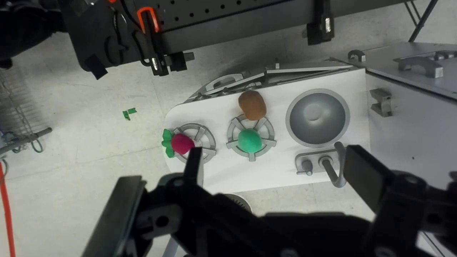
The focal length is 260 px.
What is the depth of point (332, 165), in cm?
68.8
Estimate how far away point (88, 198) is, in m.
1.53
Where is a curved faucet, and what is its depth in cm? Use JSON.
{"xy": [332, 171], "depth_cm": 63.6}
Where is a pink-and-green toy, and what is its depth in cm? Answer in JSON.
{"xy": [182, 143], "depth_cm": 72.3}
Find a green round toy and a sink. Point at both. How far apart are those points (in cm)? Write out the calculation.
Green round toy: at (250, 141), depth ~ 65.3 cm
Sink: at (290, 117), depth ~ 69.3 cm
Gap across the image ~ 12.4 cm
Depth gap = 69.3 - 65.3 = 4.0 cm
Total distance = sqrt(gap across the image**2 + depth gap**2) = sqrt(12.4**2 + 4.0**2) = 13.0 cm
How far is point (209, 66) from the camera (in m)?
1.15
